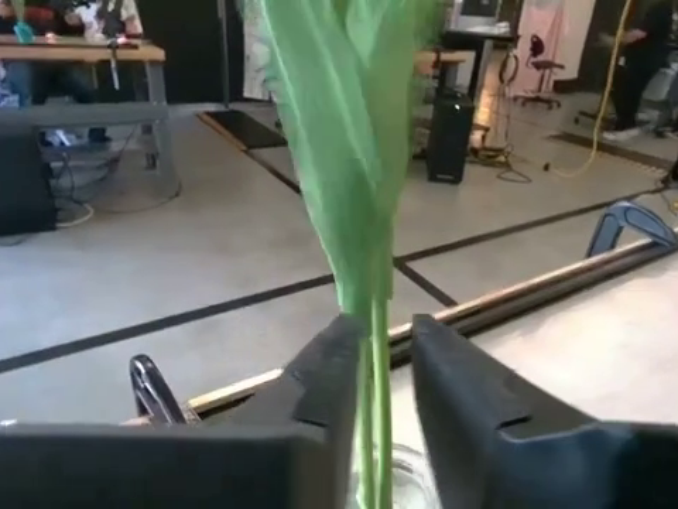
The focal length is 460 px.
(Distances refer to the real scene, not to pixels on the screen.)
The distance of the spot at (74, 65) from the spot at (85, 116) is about 32cm.
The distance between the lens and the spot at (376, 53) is 11cm.
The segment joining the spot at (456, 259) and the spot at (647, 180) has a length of 235cm.
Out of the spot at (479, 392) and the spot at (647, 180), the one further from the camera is the spot at (647, 180).
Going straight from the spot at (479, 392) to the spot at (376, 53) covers 8cm.
